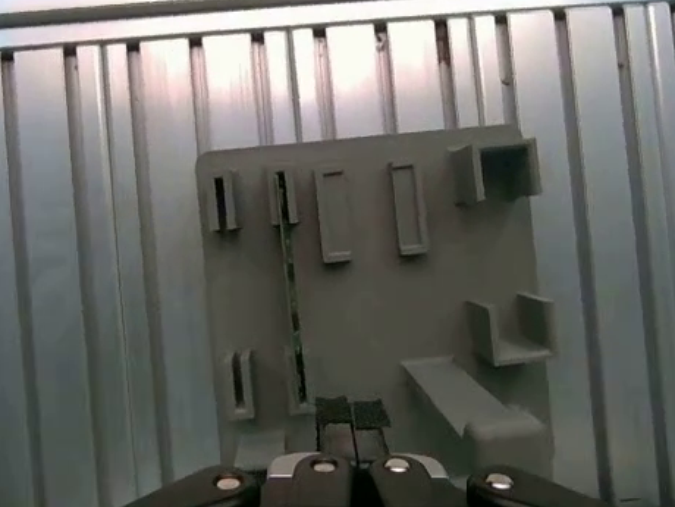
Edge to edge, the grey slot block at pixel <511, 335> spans 5 centimeters.
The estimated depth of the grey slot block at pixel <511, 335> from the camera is 36 centimeters.
